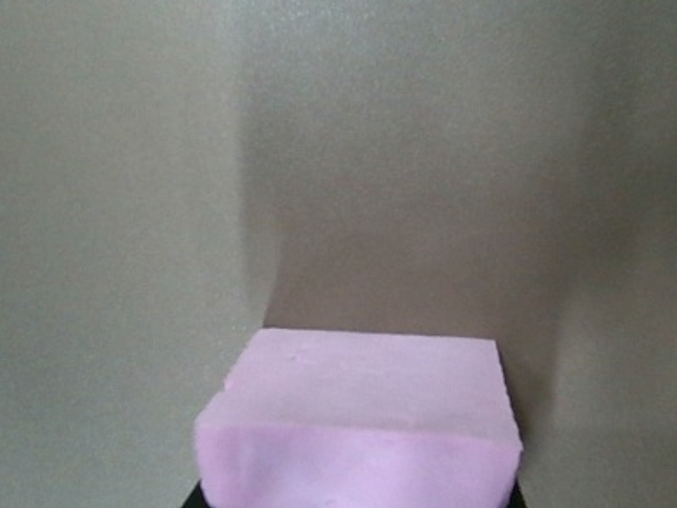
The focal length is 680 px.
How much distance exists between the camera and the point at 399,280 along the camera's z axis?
176 mm

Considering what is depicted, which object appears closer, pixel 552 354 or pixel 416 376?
pixel 416 376

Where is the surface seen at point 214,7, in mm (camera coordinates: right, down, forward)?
(-30, -60, 169)

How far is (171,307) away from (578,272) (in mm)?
109

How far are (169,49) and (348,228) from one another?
6.3cm

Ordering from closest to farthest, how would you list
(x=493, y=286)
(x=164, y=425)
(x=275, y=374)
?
(x=275, y=374) < (x=493, y=286) < (x=164, y=425)

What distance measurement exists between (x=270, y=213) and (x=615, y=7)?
98 mm

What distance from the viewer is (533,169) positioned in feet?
0.539

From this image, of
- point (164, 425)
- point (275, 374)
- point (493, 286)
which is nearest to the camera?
point (275, 374)

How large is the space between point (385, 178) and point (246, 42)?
48 mm

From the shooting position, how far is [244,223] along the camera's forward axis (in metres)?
0.180

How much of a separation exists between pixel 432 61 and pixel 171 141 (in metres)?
0.070

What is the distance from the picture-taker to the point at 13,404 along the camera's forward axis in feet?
0.665

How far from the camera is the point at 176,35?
0.172m

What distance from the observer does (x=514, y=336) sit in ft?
0.571

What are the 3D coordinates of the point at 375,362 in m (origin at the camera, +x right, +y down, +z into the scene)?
(0.009, 0.026, 0.159)

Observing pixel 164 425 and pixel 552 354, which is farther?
pixel 164 425

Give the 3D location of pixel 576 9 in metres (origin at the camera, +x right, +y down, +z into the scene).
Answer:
(0.056, -0.058, 0.155)

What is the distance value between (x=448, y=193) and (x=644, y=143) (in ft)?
0.163

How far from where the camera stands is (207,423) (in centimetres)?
12.9

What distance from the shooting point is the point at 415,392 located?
14.2cm

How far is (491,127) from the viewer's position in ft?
0.538

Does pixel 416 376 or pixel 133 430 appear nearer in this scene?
pixel 416 376
